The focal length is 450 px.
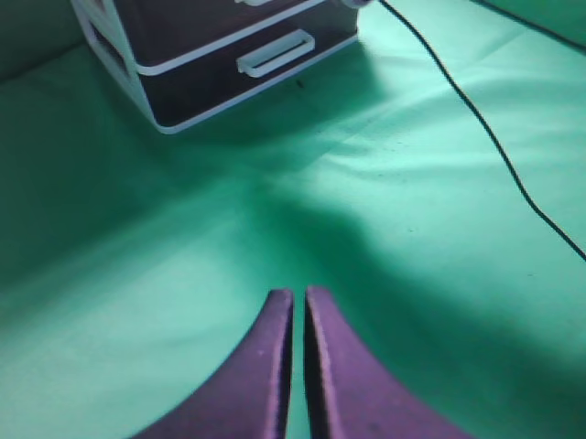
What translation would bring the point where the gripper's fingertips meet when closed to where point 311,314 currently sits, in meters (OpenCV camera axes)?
(0.002, -0.007, -0.020)

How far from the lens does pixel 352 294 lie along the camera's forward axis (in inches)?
17.59

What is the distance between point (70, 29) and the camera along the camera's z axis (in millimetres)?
650

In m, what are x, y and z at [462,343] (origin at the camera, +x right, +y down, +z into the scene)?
(0.157, 0.129, 0.421)

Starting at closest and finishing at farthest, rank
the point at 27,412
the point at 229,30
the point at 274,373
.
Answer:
the point at 274,373 → the point at 27,412 → the point at 229,30

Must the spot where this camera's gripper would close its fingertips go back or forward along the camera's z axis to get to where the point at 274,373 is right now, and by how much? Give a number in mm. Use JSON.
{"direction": "back", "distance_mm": 43}

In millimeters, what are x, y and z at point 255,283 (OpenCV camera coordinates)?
(-37, 80, 451)

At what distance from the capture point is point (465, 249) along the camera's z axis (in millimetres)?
478

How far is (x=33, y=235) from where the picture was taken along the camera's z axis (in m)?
0.479

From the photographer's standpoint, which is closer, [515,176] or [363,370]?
[363,370]

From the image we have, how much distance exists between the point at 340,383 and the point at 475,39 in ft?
2.366

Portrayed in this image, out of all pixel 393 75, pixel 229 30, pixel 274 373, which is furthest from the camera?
pixel 393 75

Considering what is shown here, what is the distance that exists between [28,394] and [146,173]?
249mm

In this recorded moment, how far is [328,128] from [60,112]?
34.2 centimetres

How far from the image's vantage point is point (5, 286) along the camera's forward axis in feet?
1.463

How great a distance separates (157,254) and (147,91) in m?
0.182

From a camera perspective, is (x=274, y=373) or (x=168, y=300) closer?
(x=274, y=373)

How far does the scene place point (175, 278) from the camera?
453mm

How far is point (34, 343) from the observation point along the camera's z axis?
41.6cm

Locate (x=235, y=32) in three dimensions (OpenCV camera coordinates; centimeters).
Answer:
(-6.5, -19.6, 51.5)

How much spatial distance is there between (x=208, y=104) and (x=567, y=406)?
19.20 inches

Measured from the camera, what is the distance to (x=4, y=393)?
39.2 centimetres

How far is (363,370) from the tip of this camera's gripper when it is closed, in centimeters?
4.3

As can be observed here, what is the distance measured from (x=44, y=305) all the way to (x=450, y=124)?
505 mm

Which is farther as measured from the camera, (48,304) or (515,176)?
(515,176)

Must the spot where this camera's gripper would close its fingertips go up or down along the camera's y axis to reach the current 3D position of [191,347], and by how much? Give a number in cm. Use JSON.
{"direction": "down", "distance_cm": 10.0}

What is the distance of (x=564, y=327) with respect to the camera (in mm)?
431
